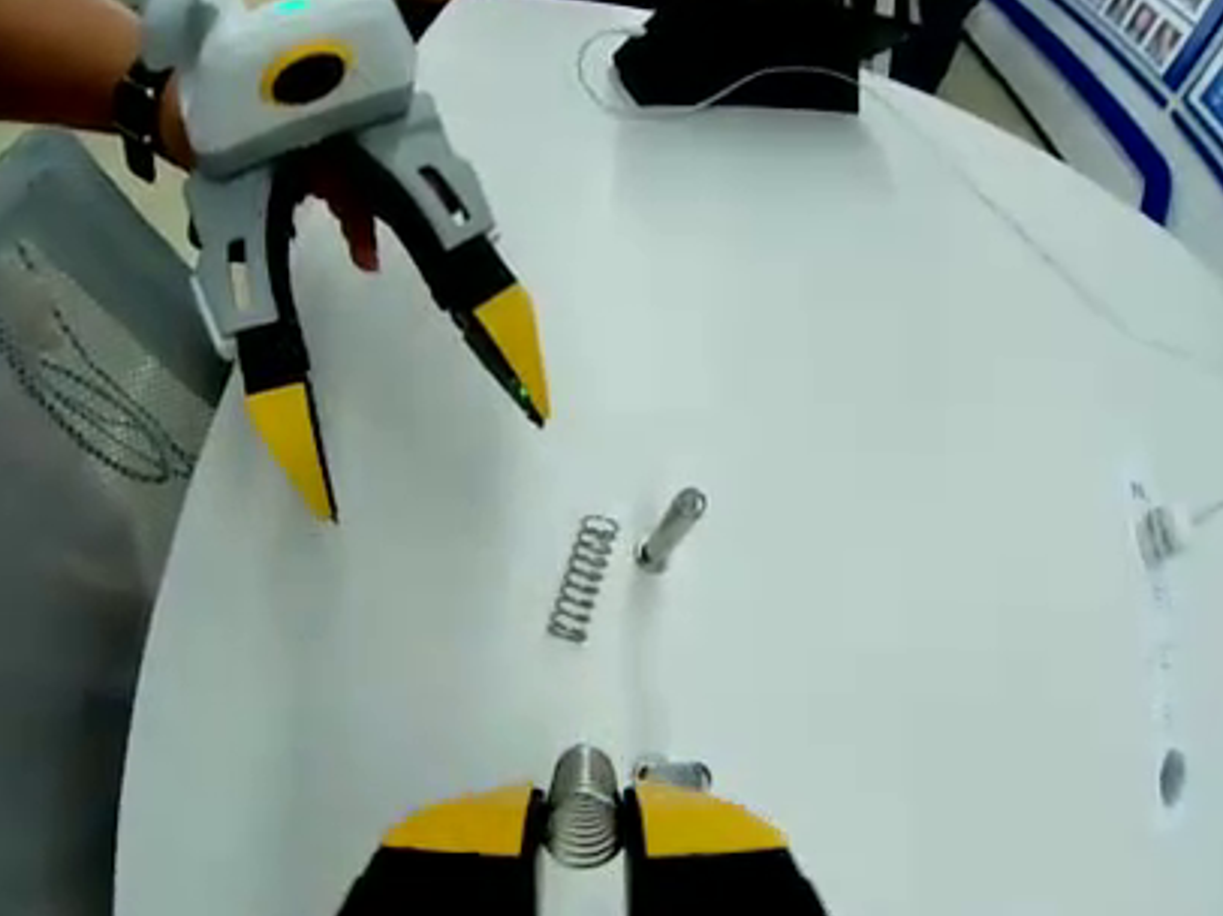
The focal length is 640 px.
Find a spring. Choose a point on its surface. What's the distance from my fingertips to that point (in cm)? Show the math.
Where the fingertips would meet: at (605, 778), depth ≈ 12.5 cm
Spring: at (579, 595), depth ≈ 26.3 cm
Ahead = object depth - fingertip depth = 26.3 - 12.5 = 13.8 cm
Right of the fingertips ≈ -0.7 cm
Down from the fingertips ≈ -1.7 cm
Straight-line distance = sqrt(ahead^2 + right^2 + down^2) = sqrt(13.8^2 + (-0.7)^2 + (-1.7)^2) = 13.9 cm
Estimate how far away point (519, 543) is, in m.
0.270
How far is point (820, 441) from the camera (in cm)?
31.3
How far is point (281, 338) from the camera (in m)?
0.186
